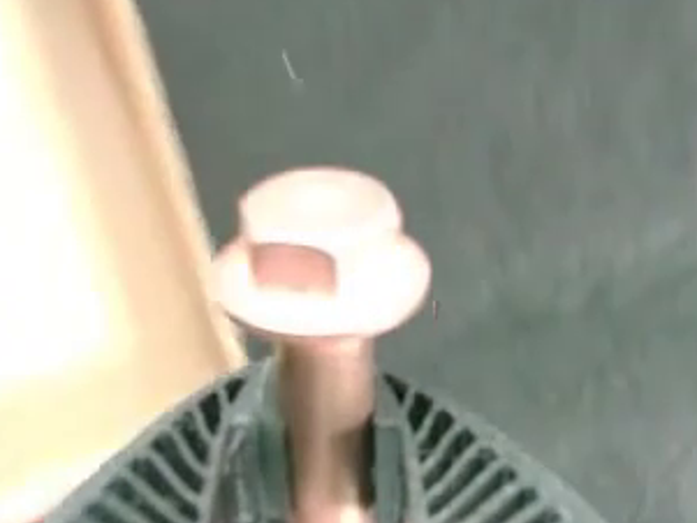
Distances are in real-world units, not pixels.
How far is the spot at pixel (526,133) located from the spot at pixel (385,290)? 17.7 cm.
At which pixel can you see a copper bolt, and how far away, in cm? (320,290), 11.0 cm
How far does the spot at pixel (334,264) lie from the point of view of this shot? 10.9 cm.
